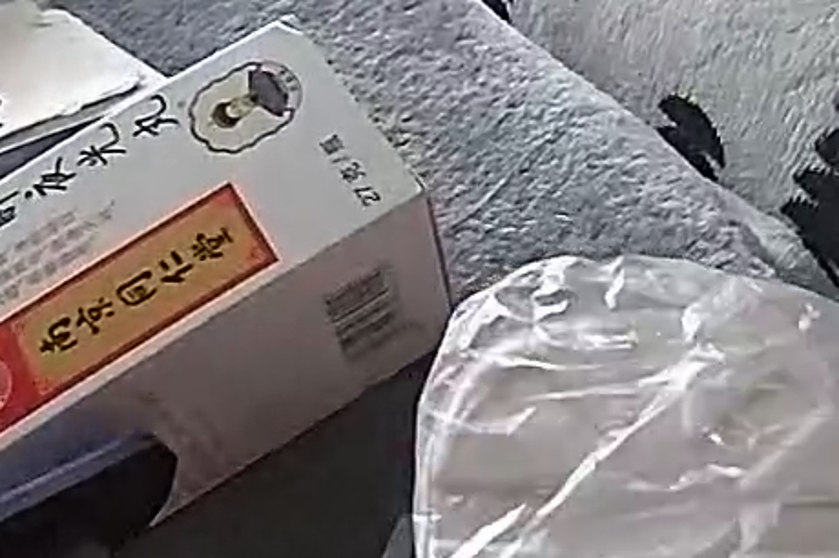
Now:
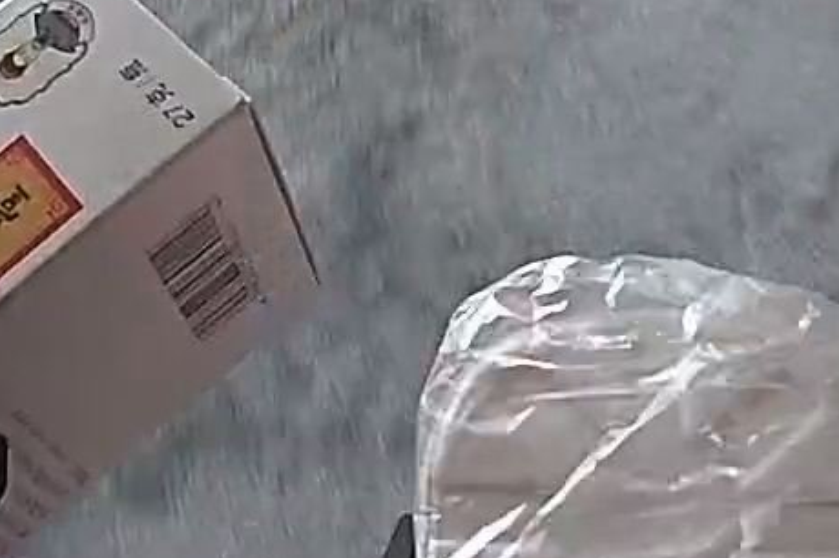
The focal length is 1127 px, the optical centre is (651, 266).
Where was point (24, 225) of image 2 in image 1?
moved
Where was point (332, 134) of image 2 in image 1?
out of view
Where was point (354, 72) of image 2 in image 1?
out of view
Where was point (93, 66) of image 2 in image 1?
moved
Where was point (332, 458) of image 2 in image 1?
out of view
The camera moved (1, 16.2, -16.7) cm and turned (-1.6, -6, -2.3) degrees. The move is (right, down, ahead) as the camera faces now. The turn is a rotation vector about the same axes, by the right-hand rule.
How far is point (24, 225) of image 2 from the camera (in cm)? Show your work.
In image 1: it moved, so can't triangulate
Depth ≈ 12.1 cm
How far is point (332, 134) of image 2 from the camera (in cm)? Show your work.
In image 1: out of view, so can't triangulate
Depth ≈ 30.5 cm
